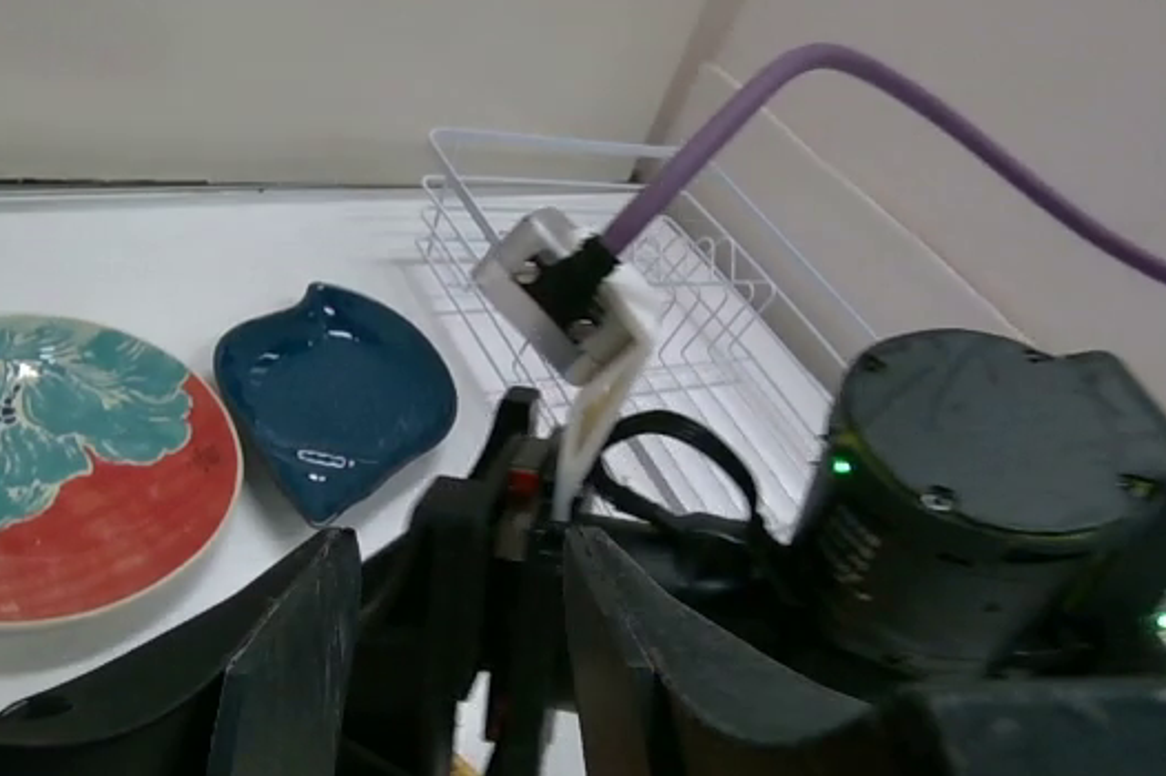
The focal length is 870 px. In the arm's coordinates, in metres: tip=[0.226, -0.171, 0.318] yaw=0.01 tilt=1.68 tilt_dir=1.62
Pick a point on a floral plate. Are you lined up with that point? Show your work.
Floral plate: pixel (1, 468)
Where the gripper would land if lowered straight down: below the image
Error right in the image: about -0.170 m
Error up in the image: about 0.227 m
Image right, in the arm's axes = (cos(yaw), sin(yaw)) = (cos(0.01), sin(0.01)) = (1.000, 0.010)
Image up, in the arm's axes = (-sin(yaw), cos(yaw)) = (-0.010, 1.000)
Move = error right * image right + error up * image up = -0.170 * (1.000, 0.010) + 0.227 * (-0.010, 1.000) = (-0.172, 0.225) m
Goal = tip + move = (0.226, -0.171) + (-0.172, 0.225) = (0.054, 0.054) m
Length of the move = sqrt((-0.172)^2 + 0.225^2) = 0.283 m
Lined up (within 0.02 m)? 0.283 >= 0.02, so no
